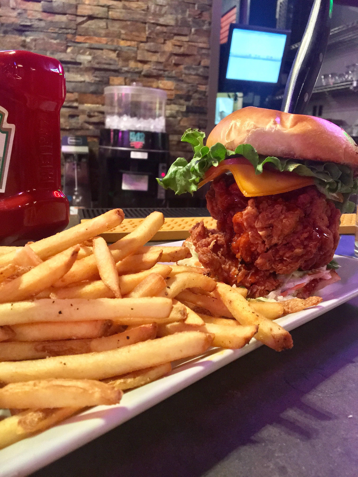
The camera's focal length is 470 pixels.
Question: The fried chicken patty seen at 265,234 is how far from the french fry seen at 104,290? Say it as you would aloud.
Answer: fourteen centimetres

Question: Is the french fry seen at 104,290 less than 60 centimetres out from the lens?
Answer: yep

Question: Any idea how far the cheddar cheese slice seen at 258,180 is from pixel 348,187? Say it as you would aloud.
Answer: eight centimetres

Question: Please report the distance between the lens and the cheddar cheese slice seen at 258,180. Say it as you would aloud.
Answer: thirty-six centimetres

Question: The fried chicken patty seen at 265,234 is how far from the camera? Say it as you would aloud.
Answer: thirty-six centimetres

